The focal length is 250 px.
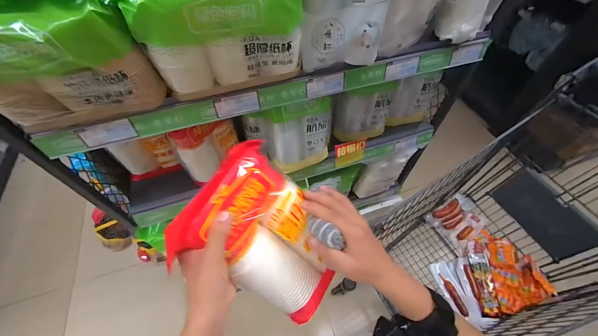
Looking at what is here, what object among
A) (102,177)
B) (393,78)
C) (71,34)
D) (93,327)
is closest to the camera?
(71,34)

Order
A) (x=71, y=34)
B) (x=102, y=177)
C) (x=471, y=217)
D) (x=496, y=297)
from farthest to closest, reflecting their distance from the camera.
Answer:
(x=471, y=217), (x=496, y=297), (x=102, y=177), (x=71, y=34)

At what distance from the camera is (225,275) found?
10.95 inches

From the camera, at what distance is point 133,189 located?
2.263 feet

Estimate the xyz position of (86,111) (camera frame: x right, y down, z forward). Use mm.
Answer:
(-329, -88, 390)

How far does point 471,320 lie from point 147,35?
3.560ft

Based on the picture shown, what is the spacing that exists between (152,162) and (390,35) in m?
0.60

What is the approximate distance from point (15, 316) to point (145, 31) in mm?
1729

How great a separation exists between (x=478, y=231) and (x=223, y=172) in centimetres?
102.2

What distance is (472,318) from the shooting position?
0.79 metres

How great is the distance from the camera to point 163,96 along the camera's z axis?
409 millimetres

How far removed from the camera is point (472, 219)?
988 mm

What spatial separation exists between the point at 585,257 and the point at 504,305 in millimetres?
277

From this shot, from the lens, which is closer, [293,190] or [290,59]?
[293,190]

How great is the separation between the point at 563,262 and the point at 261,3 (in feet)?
3.81

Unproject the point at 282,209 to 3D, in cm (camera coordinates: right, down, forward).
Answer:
(-2.0, 5.1, 31.4)

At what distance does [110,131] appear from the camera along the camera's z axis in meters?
0.41

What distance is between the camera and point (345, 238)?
29.4 centimetres

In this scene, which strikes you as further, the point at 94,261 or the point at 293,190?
the point at 94,261

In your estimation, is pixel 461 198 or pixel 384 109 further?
pixel 461 198

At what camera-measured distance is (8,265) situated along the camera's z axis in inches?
51.81

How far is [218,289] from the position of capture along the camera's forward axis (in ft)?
0.90

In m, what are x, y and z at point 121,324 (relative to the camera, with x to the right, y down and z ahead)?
(-0.837, 0.743, 1.186)
